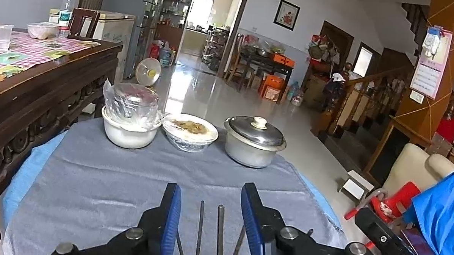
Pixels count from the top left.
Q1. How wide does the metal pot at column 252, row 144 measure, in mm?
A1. Roughly 198 mm.

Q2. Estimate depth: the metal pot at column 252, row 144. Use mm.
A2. Approximately 693 mm.

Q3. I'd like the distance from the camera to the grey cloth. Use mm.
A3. The camera is 455 mm from the grey cloth.

